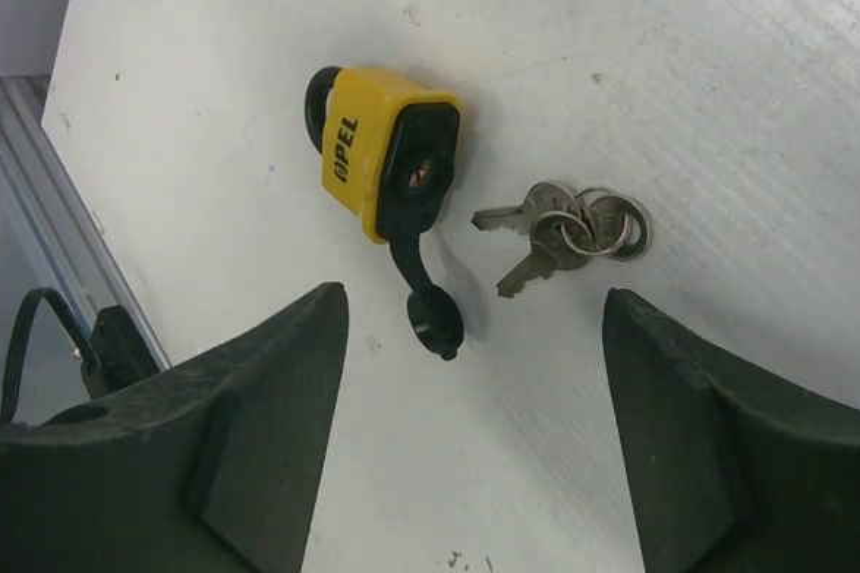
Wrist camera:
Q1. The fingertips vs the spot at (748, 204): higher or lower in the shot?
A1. lower

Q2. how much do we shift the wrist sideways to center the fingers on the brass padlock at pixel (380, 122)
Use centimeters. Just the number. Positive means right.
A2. -2.8

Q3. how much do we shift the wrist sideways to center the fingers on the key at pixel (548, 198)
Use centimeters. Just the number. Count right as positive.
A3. +2.1

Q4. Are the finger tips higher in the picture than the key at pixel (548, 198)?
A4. no

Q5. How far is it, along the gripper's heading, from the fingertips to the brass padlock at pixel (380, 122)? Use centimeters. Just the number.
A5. 5.9

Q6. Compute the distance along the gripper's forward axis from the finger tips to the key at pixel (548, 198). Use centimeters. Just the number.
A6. 4.2

